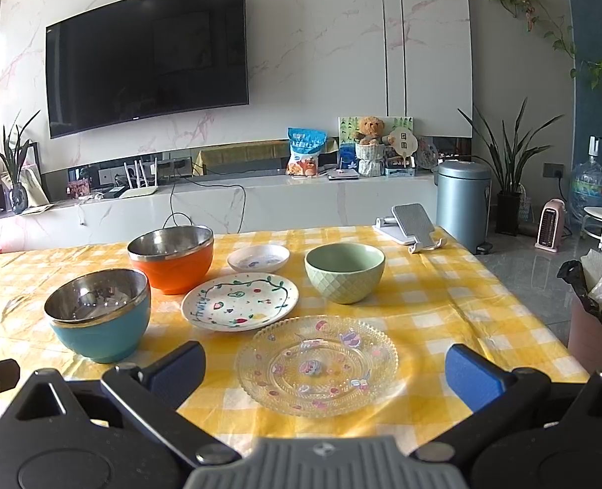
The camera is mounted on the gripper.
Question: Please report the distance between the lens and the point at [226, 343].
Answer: 14.7 inches.

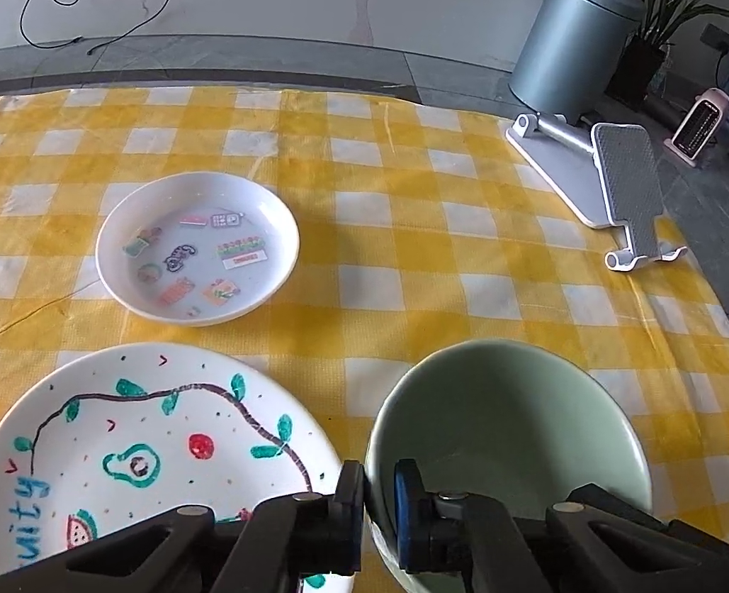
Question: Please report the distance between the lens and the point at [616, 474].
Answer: 6.3 inches.

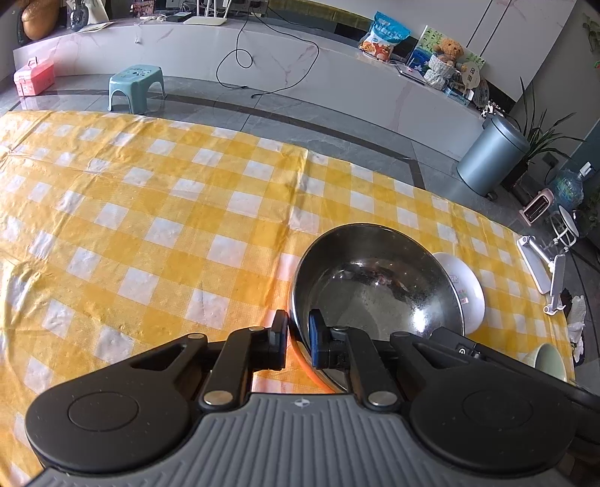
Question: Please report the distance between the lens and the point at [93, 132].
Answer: 10.6 inches.

